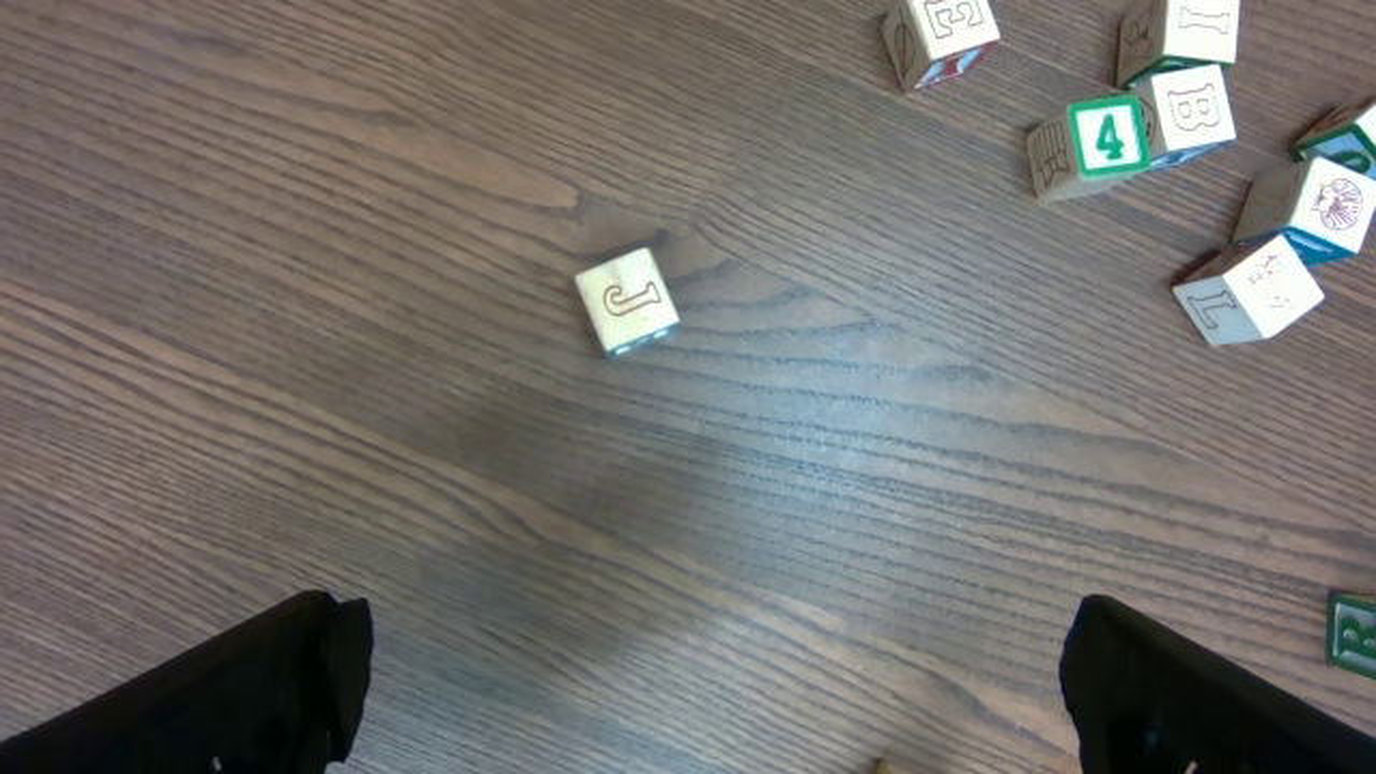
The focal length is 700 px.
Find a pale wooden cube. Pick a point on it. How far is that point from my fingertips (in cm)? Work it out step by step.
Where the fingertips would meet: at (684, 635), depth: about 9.5 cm
Pale wooden cube: at (624, 291), depth: about 25.6 cm
Ahead = object depth - fingertip depth = 25.6 - 9.5 = 16.1 cm
Right of the fingertips: about -2.3 cm
Down from the fingertips: about -6.9 cm
Straight-line distance = sqrt(ahead^2 + right^2 + down^2) = sqrt(16.1^2 + (-2.3)^2 + (-6.9)^2) = 17.7 cm
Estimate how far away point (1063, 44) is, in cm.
30.2
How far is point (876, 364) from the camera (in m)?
0.290
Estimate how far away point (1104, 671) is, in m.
0.085
